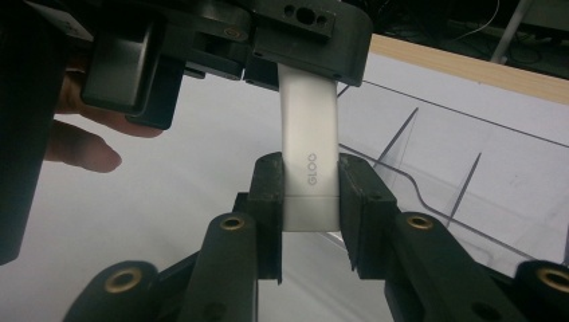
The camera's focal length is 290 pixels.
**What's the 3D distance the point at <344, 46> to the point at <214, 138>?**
The distance is about 0.239 meters.

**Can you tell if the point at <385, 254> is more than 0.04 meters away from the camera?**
yes

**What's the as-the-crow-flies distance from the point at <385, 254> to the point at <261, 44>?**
Straight line: 0.069 meters.

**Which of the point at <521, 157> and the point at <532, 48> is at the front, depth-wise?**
Closer: the point at <521, 157>

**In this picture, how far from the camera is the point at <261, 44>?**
0.088 meters from the camera.

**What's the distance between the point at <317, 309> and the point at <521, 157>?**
Roughly 0.147 meters in a straight line.

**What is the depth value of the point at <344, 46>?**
The depth is 0.092 meters.

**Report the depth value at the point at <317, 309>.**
It's roughly 0.190 meters from the lens.

